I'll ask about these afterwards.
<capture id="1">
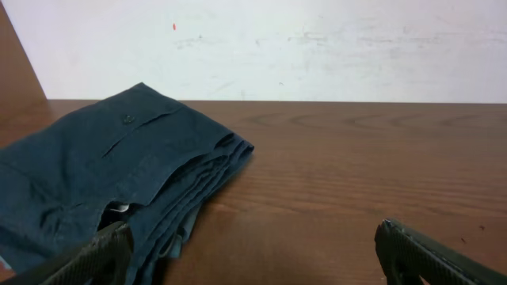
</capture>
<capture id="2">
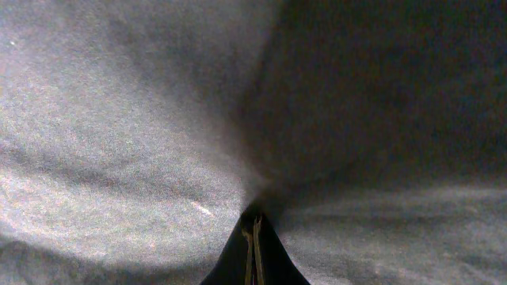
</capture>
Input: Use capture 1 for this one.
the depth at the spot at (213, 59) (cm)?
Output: 56.1 cm
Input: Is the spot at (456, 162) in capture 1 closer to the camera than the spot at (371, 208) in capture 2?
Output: no
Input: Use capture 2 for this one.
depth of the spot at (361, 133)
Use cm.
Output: 7.6 cm
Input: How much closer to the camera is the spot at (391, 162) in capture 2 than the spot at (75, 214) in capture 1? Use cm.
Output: 13.9 cm
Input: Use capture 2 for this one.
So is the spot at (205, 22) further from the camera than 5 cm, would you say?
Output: yes
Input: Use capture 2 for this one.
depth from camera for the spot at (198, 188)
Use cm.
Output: 10.6 cm
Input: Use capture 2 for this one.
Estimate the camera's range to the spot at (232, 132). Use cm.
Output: 8.9 cm
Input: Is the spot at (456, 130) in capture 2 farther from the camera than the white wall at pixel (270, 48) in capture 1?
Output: no
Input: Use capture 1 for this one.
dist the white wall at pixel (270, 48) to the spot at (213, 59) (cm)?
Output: 12.5 cm
